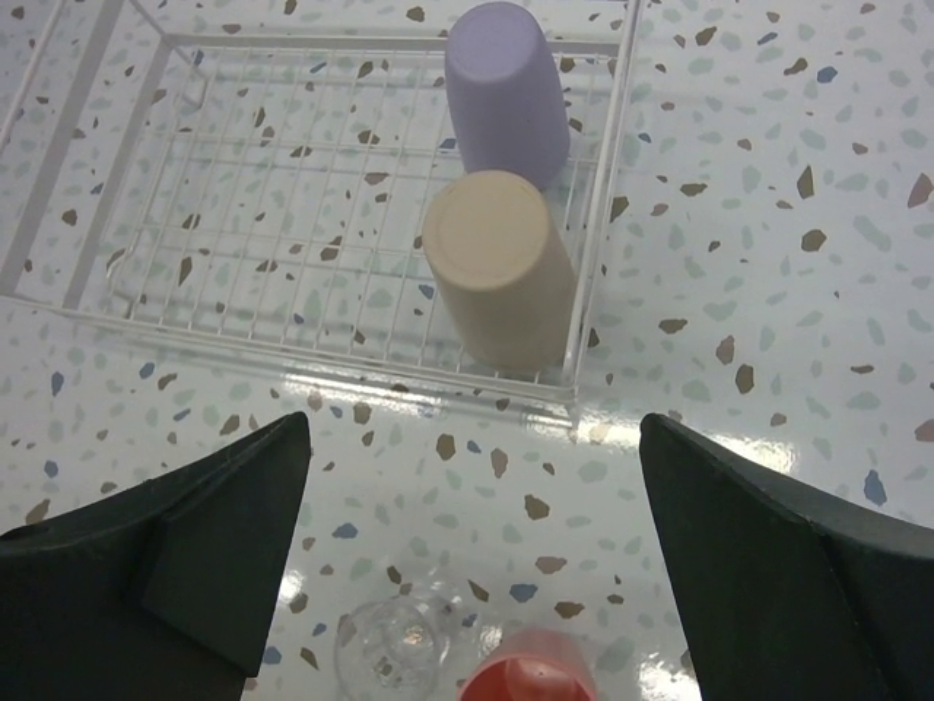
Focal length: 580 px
Should you shift left or right to be lined up with the rack at 278,164?
left
Does aligning the hand with the lavender tumbler at 501,73 involve moving right?
yes
Is the beige cup at 493,249 beyond where the jaws end up after a 0.08 meters advance along their pointing direction?
yes
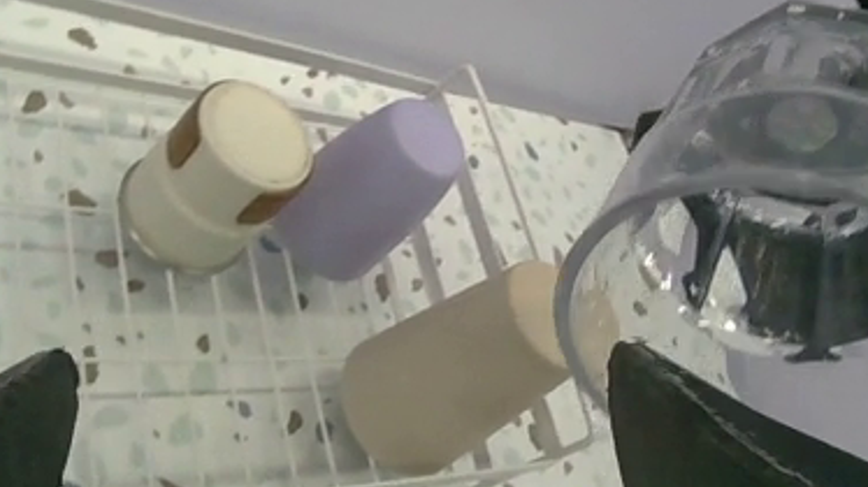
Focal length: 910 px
Should you shift left or right to be lined up with the beige cup at 437,381?
right
Is the lavender tumbler at 386,172 beyond where the jaws end up after a 0.2 meters advance along their pointing direction?
yes
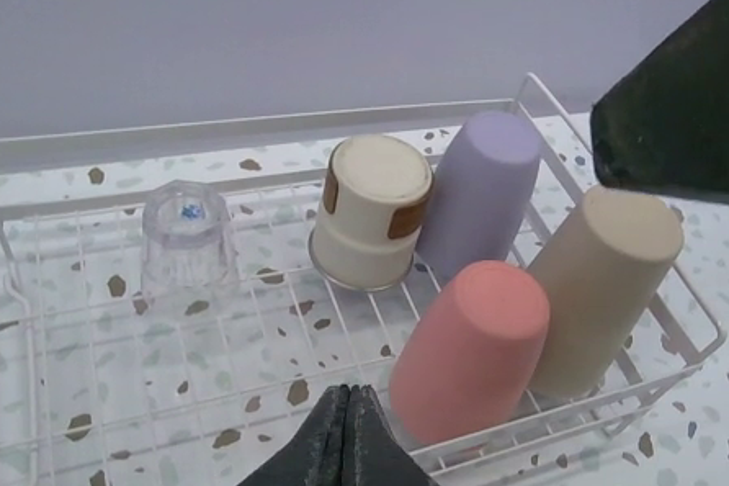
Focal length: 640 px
Should you shift left or right to be lined up with the lavender cup at 487,167?
right
Is the rack at 89,405 beyond where the jaws end up after a 0.07 meters advance along their pointing direction?
yes
